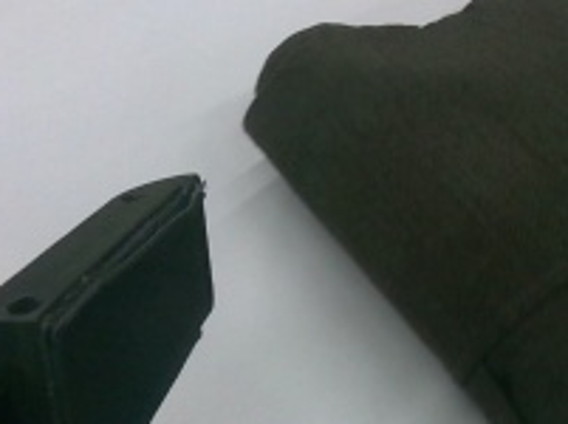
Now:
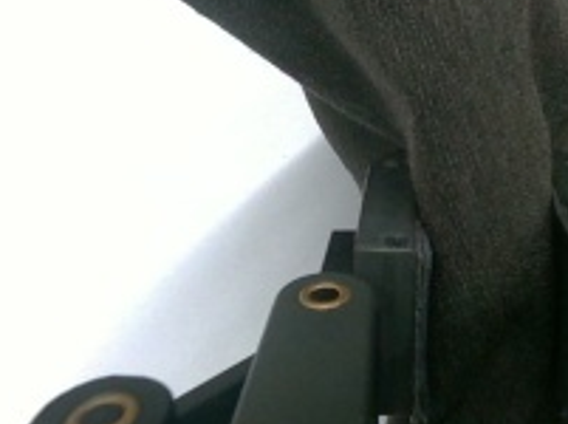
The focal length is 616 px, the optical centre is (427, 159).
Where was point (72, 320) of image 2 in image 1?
hidden
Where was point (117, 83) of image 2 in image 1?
[181, 74]
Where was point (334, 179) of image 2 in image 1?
hidden
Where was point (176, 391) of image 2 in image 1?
hidden
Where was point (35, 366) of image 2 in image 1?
hidden
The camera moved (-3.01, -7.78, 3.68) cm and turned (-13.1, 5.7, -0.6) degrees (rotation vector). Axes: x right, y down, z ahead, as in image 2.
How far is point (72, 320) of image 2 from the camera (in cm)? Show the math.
In image 1: hidden, so can't triangulate
Estimated depth: about 18.9 cm
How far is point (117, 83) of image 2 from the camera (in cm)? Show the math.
In image 1: (181, 74)
Lens distortion: small
With the camera's turn undone = (181, 74) rotated by (13.1, -5.7, 0.6) degrees = (90, -88)
Disparity in y = -88 - 83 = -171 px
Pixels from centre = -88 - 159 = -247 px
Depth = (focal length * move down - pixels from centre * move ahead) / disparity = (616 * (-7.78) - (-247) * 3.68) / (-171) = (-4792.48 - (-908.96)) / (-171) = -3883.52 / (-171) = 22.7 cm
